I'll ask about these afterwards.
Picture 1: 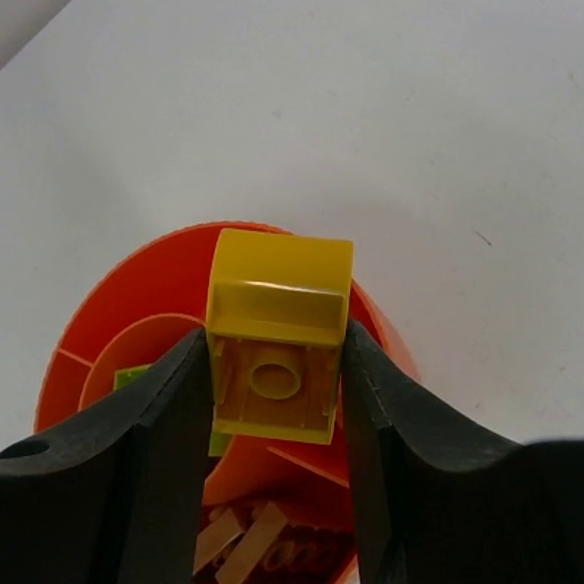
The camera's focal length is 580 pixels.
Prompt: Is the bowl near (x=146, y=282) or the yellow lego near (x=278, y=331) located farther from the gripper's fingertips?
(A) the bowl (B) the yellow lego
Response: A

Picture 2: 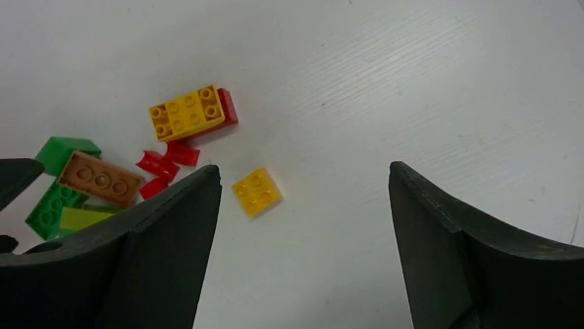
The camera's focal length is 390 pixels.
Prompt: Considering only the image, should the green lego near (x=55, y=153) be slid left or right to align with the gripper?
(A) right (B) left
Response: A

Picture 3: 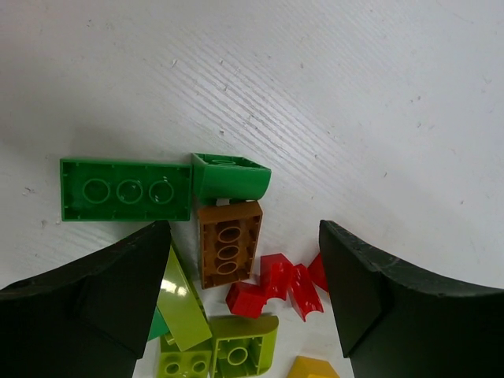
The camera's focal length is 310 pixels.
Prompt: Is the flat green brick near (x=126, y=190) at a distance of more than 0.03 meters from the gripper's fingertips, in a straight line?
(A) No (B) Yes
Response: B

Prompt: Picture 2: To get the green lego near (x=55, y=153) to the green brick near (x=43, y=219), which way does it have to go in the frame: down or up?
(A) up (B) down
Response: B

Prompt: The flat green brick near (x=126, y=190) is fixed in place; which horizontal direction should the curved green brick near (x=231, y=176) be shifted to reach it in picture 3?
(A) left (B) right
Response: A

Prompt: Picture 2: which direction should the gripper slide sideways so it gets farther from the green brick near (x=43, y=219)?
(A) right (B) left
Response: A

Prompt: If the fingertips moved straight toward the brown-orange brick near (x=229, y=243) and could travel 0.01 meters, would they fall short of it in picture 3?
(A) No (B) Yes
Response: B

